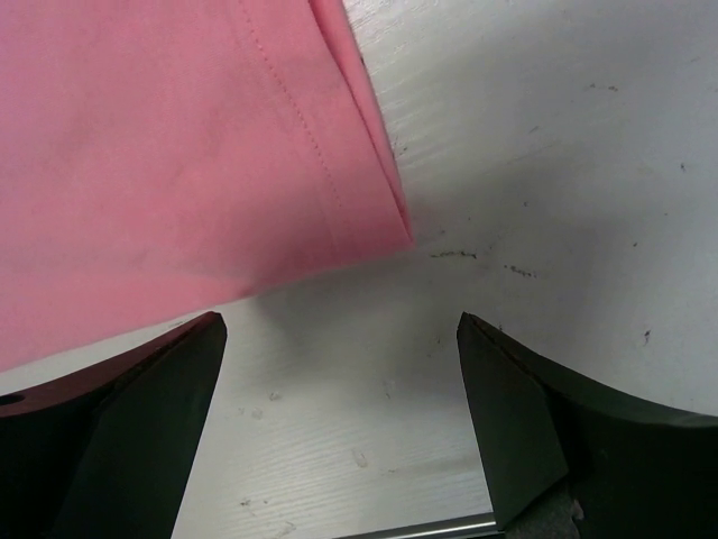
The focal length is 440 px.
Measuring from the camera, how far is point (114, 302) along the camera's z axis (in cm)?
17.7

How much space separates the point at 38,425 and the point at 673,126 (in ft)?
0.523

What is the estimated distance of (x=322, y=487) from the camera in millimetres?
223

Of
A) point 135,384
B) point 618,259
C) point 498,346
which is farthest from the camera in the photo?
point 618,259

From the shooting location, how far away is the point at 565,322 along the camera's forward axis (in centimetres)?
15.7

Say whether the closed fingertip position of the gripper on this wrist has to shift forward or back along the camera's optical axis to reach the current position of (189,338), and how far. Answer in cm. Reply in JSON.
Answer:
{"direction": "back", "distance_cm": 3.0}

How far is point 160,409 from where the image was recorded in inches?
4.02

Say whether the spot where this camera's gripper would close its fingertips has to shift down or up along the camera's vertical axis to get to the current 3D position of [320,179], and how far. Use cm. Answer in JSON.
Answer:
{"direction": "up", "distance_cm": 4.8}

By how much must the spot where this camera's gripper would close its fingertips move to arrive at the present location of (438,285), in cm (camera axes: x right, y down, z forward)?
(3.4, -1.3, 0.6)

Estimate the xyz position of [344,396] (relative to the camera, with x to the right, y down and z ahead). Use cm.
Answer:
(-0.6, 5.2, 18.8)

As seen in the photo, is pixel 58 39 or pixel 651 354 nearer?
pixel 58 39

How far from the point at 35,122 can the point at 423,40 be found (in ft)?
0.414

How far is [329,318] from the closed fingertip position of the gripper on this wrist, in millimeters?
19

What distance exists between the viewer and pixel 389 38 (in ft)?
0.389

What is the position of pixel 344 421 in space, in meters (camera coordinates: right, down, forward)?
(-0.006, 0.065, 0.196)

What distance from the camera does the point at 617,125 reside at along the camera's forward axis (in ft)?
0.402

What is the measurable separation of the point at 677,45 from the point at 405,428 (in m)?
0.163

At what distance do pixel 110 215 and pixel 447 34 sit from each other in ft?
0.416

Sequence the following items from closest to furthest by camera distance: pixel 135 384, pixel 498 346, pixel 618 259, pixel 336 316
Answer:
pixel 135 384 < pixel 498 346 < pixel 618 259 < pixel 336 316

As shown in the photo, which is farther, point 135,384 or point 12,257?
point 12,257

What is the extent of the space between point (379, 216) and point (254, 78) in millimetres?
56

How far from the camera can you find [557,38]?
11.4 cm

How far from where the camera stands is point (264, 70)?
126 mm

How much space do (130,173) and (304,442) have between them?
138mm

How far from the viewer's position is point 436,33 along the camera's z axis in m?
0.116

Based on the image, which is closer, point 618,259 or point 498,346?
point 498,346

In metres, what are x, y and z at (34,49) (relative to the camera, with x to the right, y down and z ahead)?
(-0.098, -0.068, 0.130)
